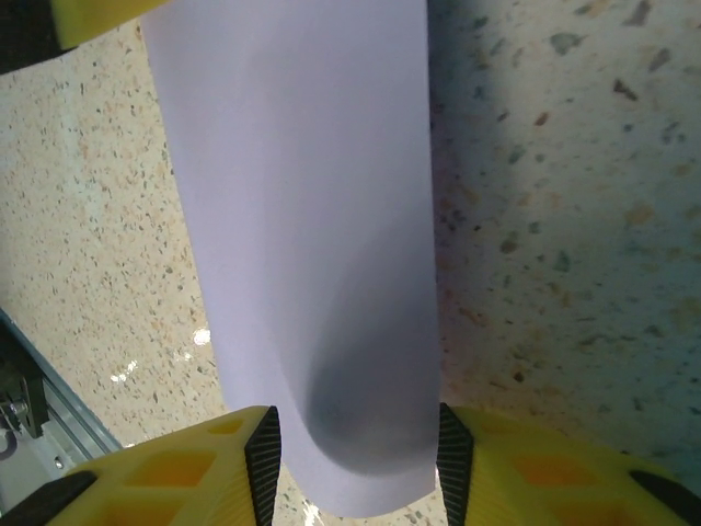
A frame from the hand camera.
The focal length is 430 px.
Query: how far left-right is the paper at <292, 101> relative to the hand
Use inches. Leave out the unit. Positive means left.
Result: 0.5
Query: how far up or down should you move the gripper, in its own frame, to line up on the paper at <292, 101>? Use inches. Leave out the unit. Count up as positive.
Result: 2.5
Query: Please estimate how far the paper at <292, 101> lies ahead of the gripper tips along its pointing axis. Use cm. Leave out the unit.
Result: 2.6
